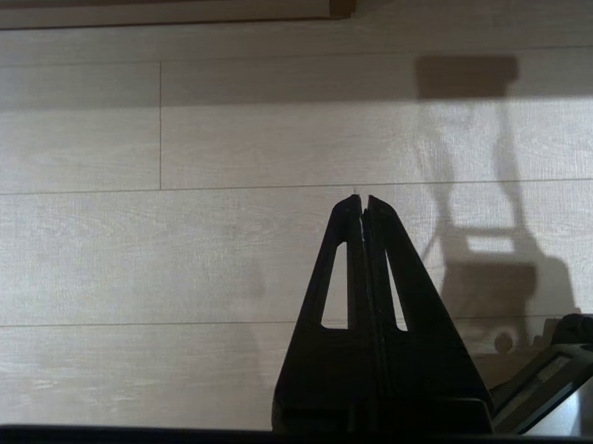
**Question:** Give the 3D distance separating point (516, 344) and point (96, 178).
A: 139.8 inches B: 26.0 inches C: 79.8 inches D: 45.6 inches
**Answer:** B

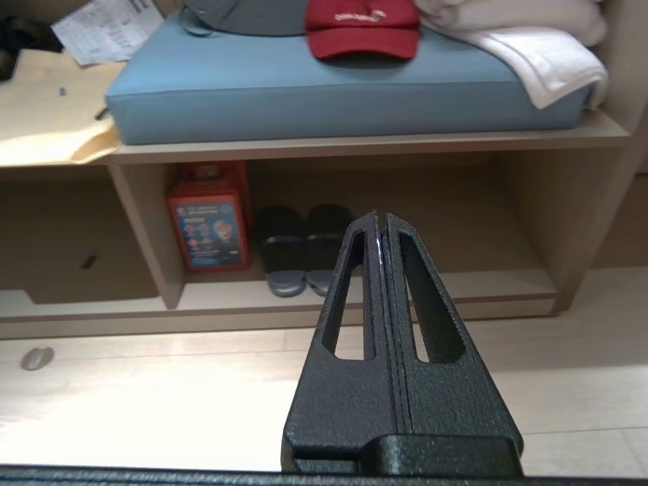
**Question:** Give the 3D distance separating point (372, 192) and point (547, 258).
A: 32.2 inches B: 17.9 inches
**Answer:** B

